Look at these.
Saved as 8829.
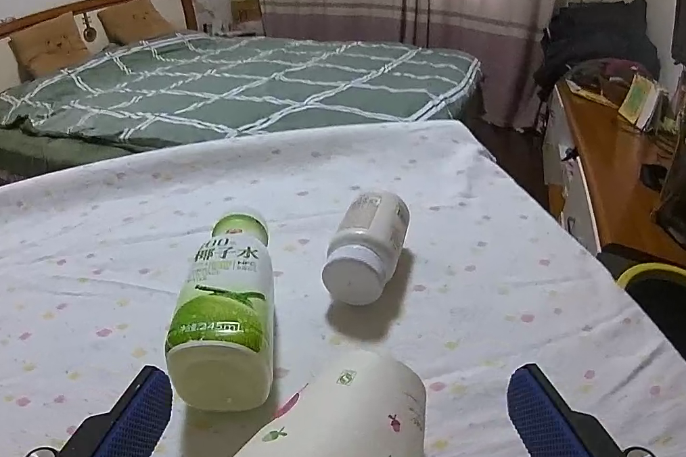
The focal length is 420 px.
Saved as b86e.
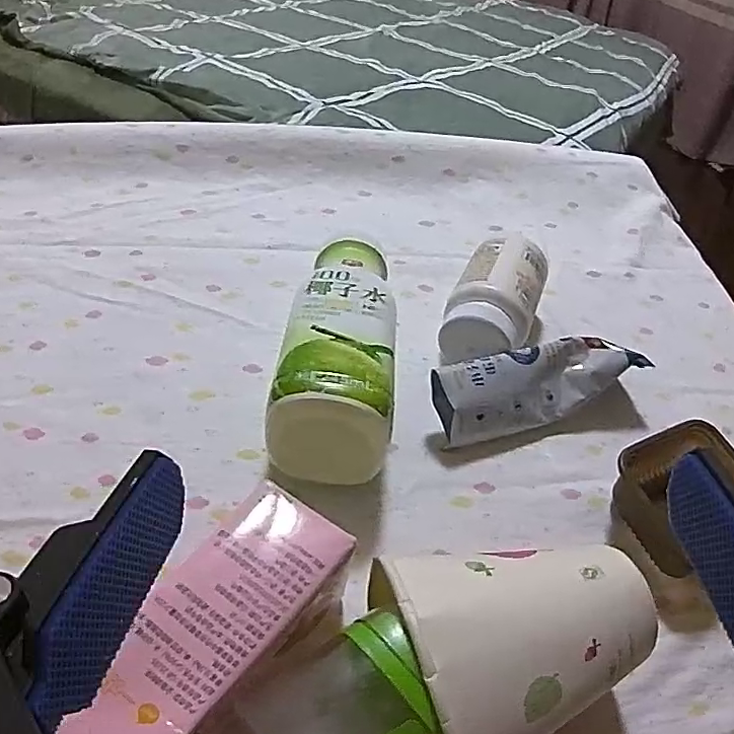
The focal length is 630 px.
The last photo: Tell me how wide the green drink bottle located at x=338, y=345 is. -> Width-wise, the green drink bottle located at x=338, y=345 comes in at 4.8 cm.
